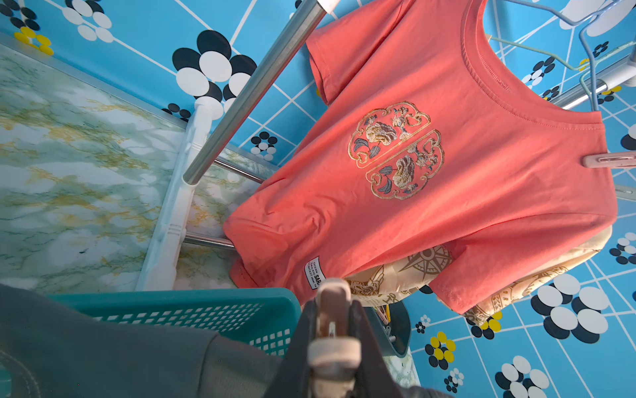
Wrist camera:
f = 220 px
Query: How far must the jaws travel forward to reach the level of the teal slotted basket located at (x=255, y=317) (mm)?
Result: 160
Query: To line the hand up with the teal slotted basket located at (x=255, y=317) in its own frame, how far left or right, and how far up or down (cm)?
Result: 11.3 left, 23.6 down
